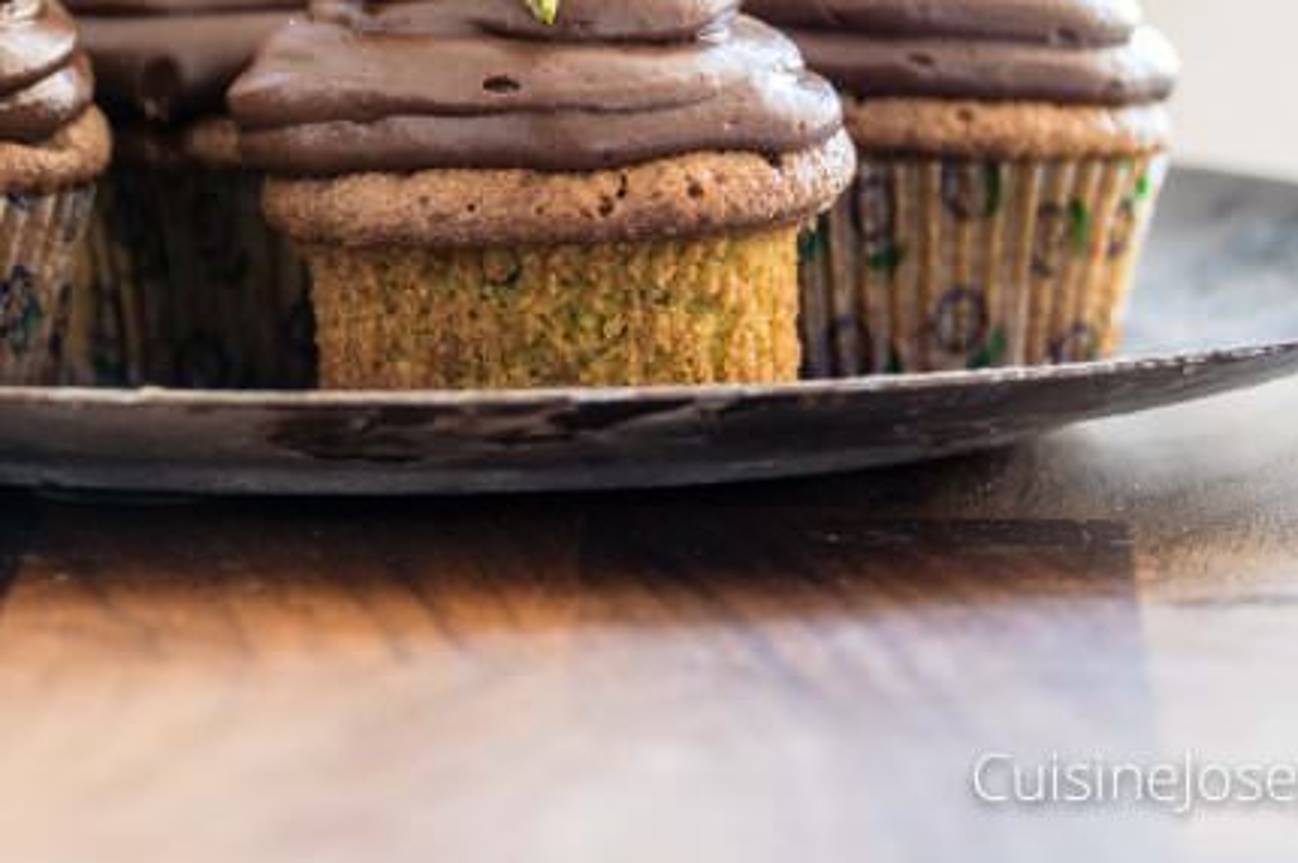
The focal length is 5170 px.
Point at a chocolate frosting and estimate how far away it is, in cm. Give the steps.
Location: (514, 64)
Endpoints: (236, 82), (786, 40)
Size in pixels = √((786 − 236)² + (82 − 40)²) = 552 px
Physical size ≈ 6.1 cm
Depth = focal length × physical size ÷ size in pixels = 5170 × 6.1 ÷ 552 = 57.1 cm
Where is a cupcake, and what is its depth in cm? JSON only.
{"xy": [194, 34], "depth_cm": 62.1}
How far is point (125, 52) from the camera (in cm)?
62.3
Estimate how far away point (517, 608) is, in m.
0.526
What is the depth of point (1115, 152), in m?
0.642
